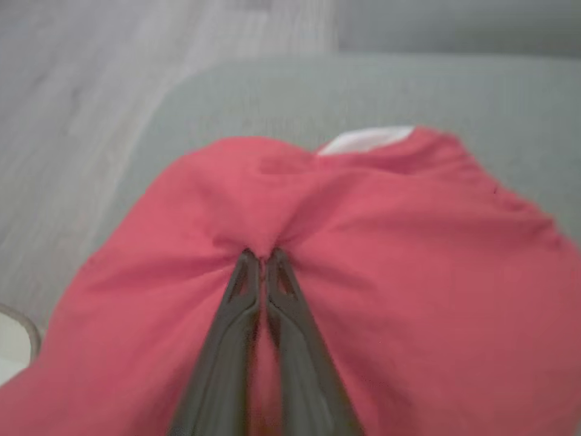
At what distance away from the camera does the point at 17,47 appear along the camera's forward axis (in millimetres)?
990

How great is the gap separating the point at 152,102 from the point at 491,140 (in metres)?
0.86

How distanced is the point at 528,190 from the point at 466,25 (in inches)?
12.30

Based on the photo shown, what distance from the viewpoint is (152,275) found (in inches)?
4.33

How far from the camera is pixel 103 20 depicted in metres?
1.06

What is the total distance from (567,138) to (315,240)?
191 millimetres

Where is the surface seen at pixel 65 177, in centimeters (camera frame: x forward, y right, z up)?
(68.4, -56.3, 10.3)

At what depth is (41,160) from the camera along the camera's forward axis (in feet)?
2.35

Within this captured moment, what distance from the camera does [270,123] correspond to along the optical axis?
217 millimetres

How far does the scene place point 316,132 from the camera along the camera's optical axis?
0.21m

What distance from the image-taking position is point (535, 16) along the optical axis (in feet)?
1.20

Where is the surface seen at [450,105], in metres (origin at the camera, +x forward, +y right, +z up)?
(0.216, 0.111, 0.078)

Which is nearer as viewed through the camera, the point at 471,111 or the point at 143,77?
the point at 471,111

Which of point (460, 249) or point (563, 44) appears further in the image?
point (563, 44)

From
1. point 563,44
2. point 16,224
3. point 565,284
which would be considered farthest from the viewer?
point 16,224

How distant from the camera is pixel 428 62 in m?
0.26

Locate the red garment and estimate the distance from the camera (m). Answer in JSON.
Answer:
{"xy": [358, 242], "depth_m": 0.115}

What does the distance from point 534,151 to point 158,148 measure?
9.79 inches
